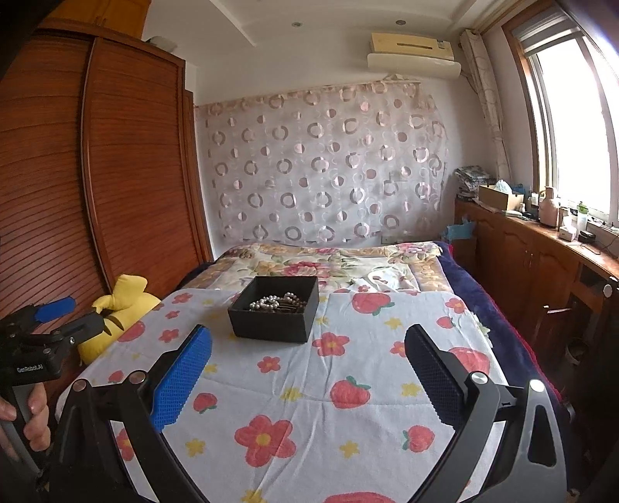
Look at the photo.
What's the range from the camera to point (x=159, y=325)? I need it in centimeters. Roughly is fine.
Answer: 42
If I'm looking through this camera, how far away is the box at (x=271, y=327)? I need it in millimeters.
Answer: 356
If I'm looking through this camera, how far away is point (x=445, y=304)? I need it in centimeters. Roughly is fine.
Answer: 40
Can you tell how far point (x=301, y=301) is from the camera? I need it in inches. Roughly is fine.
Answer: 17
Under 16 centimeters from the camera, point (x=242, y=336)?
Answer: no
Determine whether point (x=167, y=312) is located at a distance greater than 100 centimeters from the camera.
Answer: no
